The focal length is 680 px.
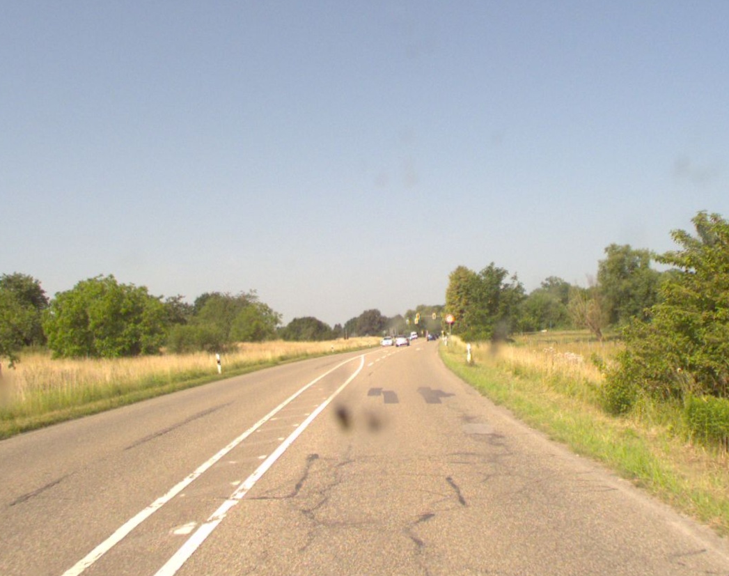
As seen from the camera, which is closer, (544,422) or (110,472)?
(110,472)

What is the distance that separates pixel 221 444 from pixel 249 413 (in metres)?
4.02

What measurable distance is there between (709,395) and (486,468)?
17.4 feet

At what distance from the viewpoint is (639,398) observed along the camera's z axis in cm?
1203

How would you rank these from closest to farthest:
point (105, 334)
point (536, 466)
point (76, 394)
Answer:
1. point (536, 466)
2. point (76, 394)
3. point (105, 334)

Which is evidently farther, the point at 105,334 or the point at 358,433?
the point at 105,334

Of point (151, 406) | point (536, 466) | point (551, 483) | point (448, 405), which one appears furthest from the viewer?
point (151, 406)

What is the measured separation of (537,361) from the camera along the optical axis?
23.3 metres

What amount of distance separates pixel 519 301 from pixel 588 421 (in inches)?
1537

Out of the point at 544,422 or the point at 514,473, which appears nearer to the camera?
the point at 514,473

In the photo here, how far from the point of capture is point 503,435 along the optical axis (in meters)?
10.2

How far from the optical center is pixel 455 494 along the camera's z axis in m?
6.33

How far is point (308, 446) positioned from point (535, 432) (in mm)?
3630

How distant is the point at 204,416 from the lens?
13.3 m

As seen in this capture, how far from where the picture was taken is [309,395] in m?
17.5

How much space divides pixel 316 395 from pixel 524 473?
10796 mm

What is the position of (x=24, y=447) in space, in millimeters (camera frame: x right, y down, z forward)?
(-4996, 2319, 9759)

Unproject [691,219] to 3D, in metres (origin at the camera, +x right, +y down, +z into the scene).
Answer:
(5.49, -1.11, 11.47)

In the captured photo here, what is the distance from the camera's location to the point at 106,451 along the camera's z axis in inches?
364

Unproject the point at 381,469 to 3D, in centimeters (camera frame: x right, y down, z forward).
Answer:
(19, 204, 755)

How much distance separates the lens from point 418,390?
18.7m

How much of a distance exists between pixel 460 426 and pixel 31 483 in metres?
6.68

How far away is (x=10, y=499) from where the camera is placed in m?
6.44
